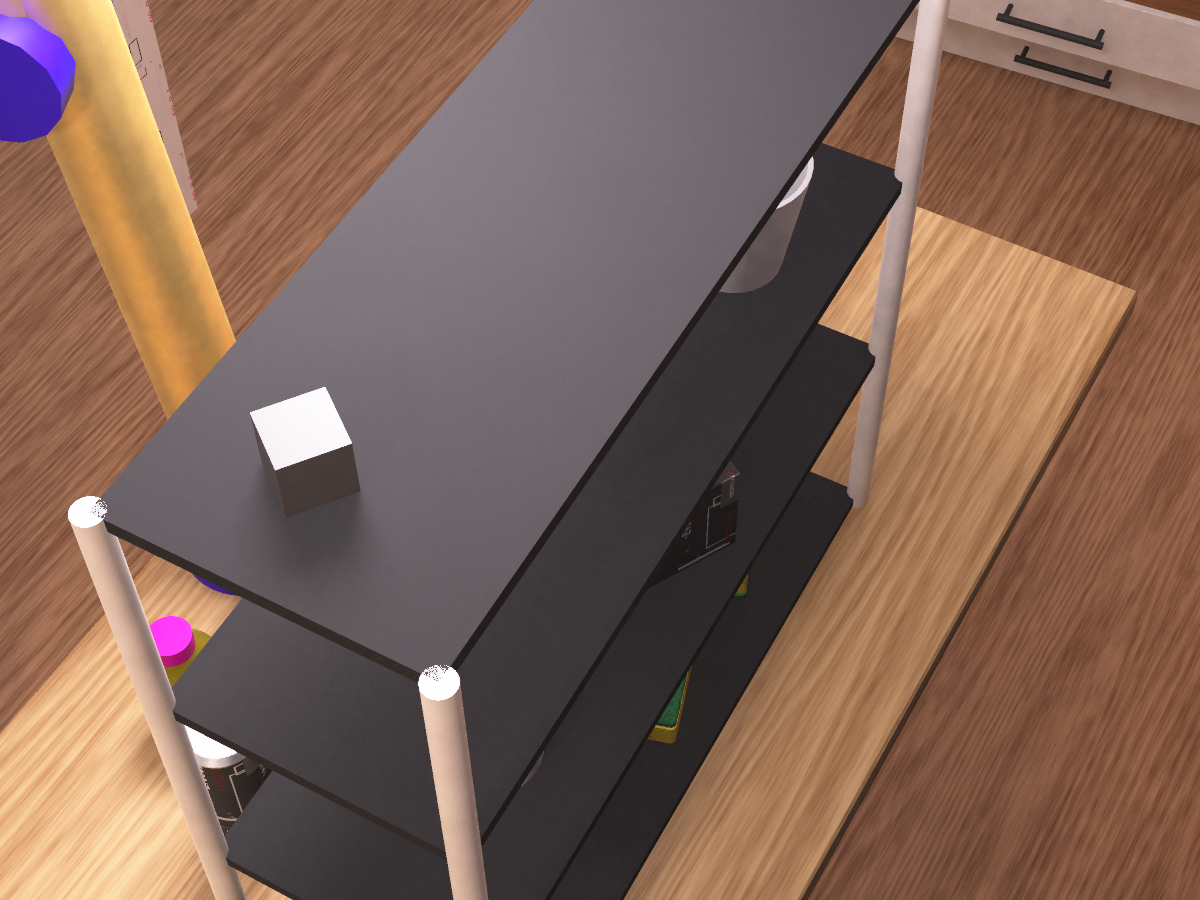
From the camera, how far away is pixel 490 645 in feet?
3.224

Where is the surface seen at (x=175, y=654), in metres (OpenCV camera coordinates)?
(-0.268, 0.129, 1.236)

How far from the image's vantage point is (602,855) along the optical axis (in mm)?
1263

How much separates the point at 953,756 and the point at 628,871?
3.875ft

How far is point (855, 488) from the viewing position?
1424 millimetres

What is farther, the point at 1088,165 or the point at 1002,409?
the point at 1088,165

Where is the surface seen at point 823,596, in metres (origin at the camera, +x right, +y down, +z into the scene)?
(0.159, 0.104, 1.394)

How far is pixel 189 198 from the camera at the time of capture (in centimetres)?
290.5

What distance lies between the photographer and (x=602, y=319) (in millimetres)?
900

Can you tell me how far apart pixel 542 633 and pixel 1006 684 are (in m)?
1.542

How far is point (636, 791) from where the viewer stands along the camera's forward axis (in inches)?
50.82

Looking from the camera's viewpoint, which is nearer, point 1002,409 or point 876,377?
point 876,377

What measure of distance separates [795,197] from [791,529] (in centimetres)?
40.4

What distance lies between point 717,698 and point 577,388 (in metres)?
0.506

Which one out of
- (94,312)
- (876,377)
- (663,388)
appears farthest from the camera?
(94,312)

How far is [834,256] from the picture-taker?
114.3 centimetres

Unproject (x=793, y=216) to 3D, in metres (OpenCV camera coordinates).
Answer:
(0.107, -0.129, 1.085)

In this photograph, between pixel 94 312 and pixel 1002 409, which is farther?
pixel 94 312

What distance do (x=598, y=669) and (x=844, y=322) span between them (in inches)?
19.45

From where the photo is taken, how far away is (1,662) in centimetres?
245.6

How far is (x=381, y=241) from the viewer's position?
932 millimetres

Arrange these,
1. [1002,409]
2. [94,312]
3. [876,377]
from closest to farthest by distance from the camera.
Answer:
1. [876,377]
2. [1002,409]
3. [94,312]

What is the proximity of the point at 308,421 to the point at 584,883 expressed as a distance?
0.529 m
